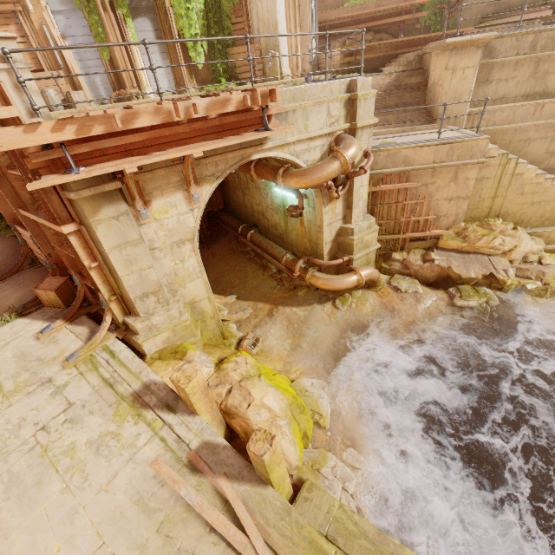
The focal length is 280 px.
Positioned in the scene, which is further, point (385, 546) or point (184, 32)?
point (184, 32)

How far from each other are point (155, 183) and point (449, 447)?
894 cm

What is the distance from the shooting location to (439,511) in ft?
18.5

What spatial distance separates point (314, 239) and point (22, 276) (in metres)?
8.95

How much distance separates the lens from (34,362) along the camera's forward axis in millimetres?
6109

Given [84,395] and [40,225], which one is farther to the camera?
[40,225]

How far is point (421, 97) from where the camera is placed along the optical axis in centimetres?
1095

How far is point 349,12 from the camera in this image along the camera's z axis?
1553 cm

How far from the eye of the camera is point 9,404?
5.42 m

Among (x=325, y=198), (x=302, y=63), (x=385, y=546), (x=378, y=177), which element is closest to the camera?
(x=385, y=546)

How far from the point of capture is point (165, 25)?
12.9 meters

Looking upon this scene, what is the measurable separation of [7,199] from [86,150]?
362 centimetres

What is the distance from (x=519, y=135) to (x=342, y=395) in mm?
12106

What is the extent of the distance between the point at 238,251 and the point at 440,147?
8.81 meters

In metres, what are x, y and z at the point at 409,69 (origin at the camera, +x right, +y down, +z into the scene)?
(5.52, -8.67, 11.58)

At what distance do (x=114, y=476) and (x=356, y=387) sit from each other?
5.79 m

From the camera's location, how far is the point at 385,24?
1538 cm

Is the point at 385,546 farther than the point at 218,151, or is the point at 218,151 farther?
the point at 218,151

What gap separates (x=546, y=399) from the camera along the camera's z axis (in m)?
7.22

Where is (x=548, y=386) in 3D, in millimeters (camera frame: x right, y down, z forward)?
(7271, 2920, 7445)

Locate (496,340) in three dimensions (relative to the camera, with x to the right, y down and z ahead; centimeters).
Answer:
(680, 195, 862)

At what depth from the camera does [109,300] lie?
6.23 meters

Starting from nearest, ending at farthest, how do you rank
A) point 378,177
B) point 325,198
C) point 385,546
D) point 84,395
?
point 385,546 < point 84,395 < point 325,198 < point 378,177
